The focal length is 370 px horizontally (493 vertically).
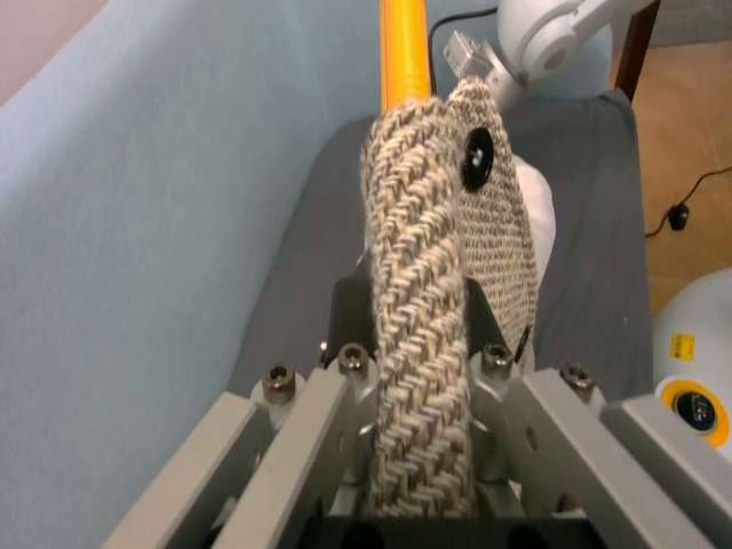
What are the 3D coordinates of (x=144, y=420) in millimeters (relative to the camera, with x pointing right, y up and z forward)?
(-305, -150, 515)

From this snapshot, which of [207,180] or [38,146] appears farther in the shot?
[207,180]

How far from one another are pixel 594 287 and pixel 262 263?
1.793ft

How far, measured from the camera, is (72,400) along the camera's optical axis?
43.6 centimetres

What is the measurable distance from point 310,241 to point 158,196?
0.27 m

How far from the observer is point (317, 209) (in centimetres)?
73.7

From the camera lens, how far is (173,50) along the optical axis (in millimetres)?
529

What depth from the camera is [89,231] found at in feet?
1.46

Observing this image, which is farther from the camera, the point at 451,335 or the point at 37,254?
the point at 37,254

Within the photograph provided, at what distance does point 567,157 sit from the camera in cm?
59.6

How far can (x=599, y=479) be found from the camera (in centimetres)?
6.1

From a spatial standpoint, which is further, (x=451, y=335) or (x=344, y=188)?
(x=344, y=188)

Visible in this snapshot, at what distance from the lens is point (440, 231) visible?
0.10 metres

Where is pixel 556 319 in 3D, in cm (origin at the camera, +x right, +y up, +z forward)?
(25.7, -4.2, 48.9)

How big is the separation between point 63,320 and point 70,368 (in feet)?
0.14

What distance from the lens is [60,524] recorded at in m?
0.43

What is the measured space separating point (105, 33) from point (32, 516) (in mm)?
448
